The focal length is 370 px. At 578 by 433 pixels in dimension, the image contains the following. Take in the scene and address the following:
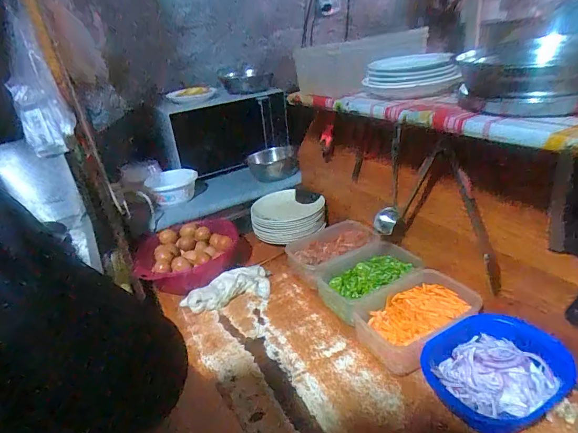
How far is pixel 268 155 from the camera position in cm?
135.0

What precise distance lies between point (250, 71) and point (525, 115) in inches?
44.90

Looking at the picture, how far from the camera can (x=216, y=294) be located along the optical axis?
0.916m

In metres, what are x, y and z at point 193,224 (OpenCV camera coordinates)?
(-0.281, 0.024, 1.098)

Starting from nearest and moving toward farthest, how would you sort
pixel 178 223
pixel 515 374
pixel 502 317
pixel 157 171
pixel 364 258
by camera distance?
pixel 515 374
pixel 502 317
pixel 364 258
pixel 178 223
pixel 157 171

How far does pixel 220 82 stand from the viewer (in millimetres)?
1424

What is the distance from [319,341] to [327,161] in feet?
1.778

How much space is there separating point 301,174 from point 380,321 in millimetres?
624

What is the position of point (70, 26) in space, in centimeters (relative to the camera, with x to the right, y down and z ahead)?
(-59.6, -52.0, 101.6)

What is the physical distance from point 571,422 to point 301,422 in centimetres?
41.0

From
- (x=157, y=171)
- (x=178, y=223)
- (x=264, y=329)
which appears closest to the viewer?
(x=264, y=329)

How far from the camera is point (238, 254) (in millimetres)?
1153

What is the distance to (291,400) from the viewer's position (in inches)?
26.00

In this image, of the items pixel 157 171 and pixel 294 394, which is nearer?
pixel 294 394

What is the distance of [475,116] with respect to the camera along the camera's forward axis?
0.499m

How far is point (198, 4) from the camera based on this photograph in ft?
3.899

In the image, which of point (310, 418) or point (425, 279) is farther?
point (425, 279)

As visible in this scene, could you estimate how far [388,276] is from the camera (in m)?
0.861

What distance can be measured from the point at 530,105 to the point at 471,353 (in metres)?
0.426

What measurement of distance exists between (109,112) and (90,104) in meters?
0.066

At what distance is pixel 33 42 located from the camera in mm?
699

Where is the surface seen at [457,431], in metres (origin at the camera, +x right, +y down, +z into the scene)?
(0.256, 0.327, 0.565)

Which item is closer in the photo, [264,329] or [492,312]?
[492,312]
